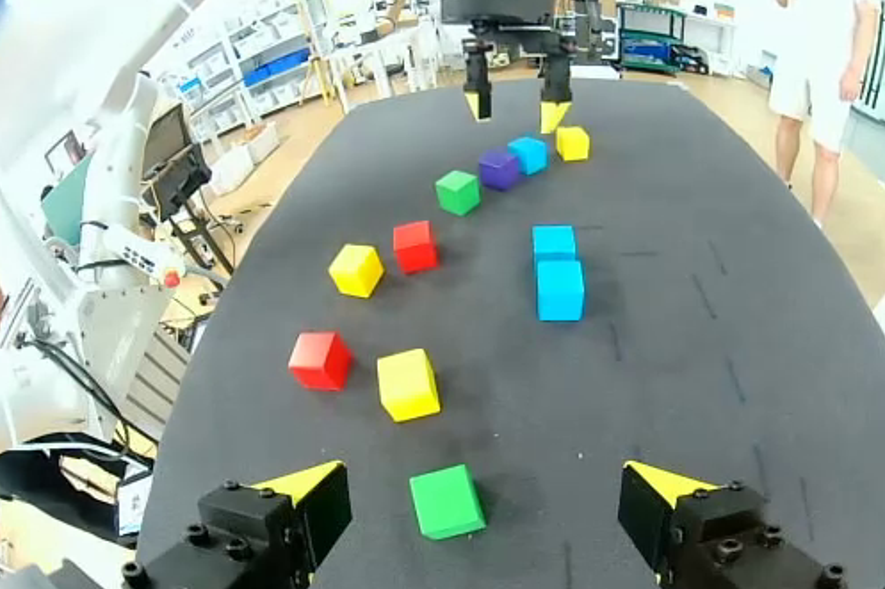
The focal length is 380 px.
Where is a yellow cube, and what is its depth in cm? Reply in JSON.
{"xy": [408, 394], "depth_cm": 20.8}
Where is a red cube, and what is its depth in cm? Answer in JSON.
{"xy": [321, 358], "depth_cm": 22.7}
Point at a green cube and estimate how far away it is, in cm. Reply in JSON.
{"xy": [444, 495], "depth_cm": 17.1}
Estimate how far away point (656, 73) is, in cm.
289.0
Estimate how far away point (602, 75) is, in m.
1.890
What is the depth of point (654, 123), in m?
0.459
